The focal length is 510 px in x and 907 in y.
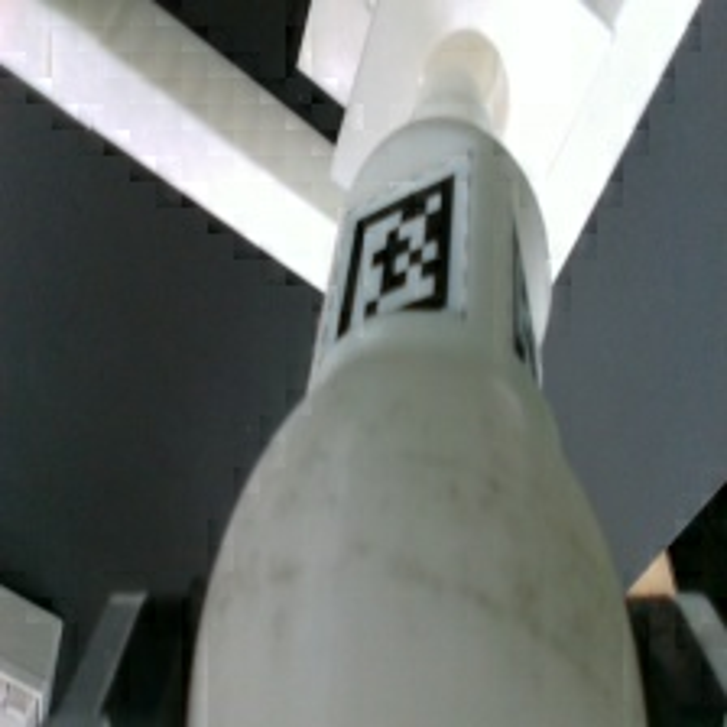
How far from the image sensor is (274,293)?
0.818 ft

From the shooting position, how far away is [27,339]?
10.73 inches

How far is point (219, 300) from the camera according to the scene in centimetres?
25.3

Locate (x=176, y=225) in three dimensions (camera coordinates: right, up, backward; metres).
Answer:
(-0.089, 0.034, -0.238)

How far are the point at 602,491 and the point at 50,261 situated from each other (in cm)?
29.6

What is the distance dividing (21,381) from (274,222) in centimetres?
18.3

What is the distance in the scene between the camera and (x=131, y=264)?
0.249 metres

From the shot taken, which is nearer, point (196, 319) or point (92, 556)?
point (196, 319)

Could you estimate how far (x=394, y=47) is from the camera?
0.456 feet

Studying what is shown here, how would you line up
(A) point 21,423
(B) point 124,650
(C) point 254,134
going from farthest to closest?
1. (A) point 21,423
2. (C) point 254,134
3. (B) point 124,650

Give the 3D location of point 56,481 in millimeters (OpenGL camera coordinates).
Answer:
(-193, -43, -318)

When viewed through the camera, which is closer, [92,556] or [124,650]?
[124,650]

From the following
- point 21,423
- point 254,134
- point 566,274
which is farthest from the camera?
point 21,423

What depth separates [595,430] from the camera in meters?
0.270

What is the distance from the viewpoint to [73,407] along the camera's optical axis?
0.954ft

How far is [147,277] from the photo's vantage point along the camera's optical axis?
251 millimetres

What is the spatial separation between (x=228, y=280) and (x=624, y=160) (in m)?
0.178

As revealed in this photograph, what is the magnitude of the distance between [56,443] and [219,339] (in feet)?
0.390

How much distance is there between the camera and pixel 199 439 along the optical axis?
29.4cm

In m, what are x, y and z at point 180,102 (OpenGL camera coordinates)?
(-0.067, 0.051, -0.183)

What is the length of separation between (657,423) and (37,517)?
37.1 centimetres

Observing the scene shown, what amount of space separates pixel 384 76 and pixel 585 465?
195mm

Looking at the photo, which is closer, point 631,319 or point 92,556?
point 631,319
